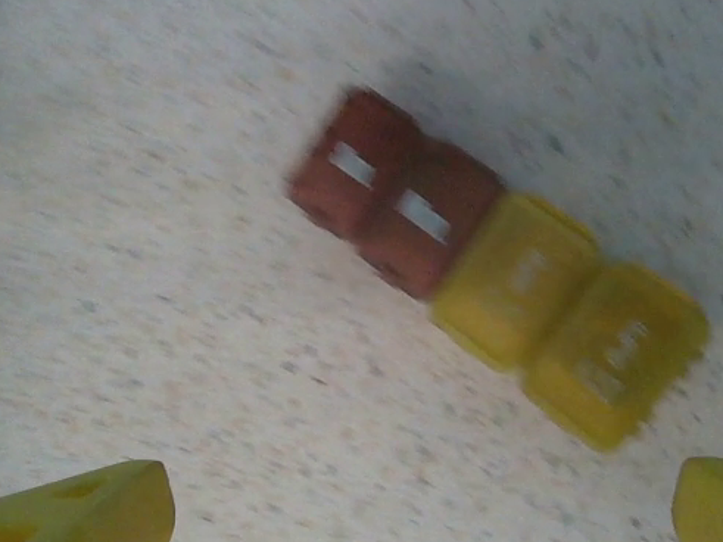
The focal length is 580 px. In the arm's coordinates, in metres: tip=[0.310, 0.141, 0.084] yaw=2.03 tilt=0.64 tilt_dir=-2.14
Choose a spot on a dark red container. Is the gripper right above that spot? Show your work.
Dark red container: pixel (396, 193)
Spot straight below the gripper: (517, 415)
Offset right in the picture ≈ -0.028 m
Offset up in the picture ≈ 0.062 m
Picture right, in the arm's axes = (cos(yaw), sin(yaw)) = (cos(2.03), sin(2.03)) = (-0.443, 0.896)
Picture up, in the arm's axes = (-sin(yaw), cos(yaw)) = (-0.896, -0.443)
Move = offset right · picture right + offset up · picture up = -0.028 · (-0.443, 0.896) + 0.062 · (-0.896, -0.443) = (-0.043, -0.053) m
Target = tip + move = (0.310, 0.141) + (-0.043, -0.053) = (0.267, 0.088) m
Length of the move = √((-0.043)² + (-0.053)²) = 0.068 m
Lined up (within 0.02 m)? 0.068 ≥ 0.02, so no
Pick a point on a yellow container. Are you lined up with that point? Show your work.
Yellow container: pixel (573, 311)
Spot straight below the gripper: (517, 415)
Offset right in the picture ≈ 0.019 m
Offset up in the picture ≈ 0.029 m
Picture right, in the arm's axes = (cos(yaw), sin(yaw)) = (cos(2.03), sin(2.03)) = (-0.443, 0.896)
Picture up, in the arm's axes = (-sin(yaw), cos(yaw)) = (-0.896, -0.443)
Move = offset right · picture right + offset up · picture up = 0.019 · (-0.443, 0.896) + 0.029 · (-0.896, -0.443) = (-0.034, 0.004) m
Target = tip + move = (0.310, 0.141) + (-0.034, 0.004) = (0.276, 0.145) m
Length of the move = √((-0.034)² + 0.004²) = 0.034 m
Lined up (within 0.02 m)? 0.034 ≥ 0.02, so no
